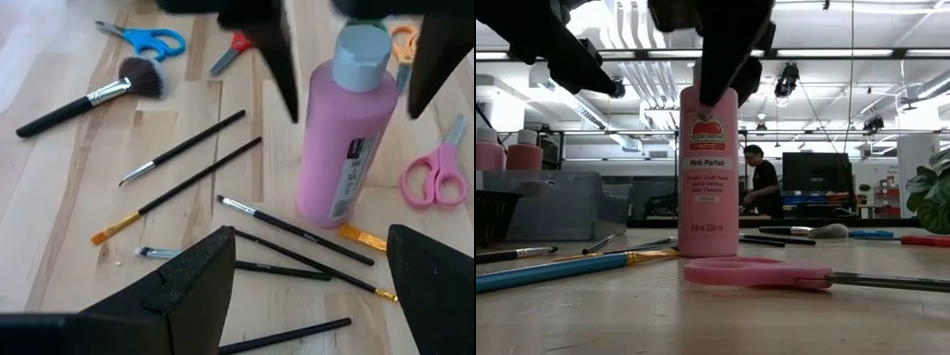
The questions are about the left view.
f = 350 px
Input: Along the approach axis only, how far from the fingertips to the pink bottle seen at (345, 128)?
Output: About 4 inches along the axis.
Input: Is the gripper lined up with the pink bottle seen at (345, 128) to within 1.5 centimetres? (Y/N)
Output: N.
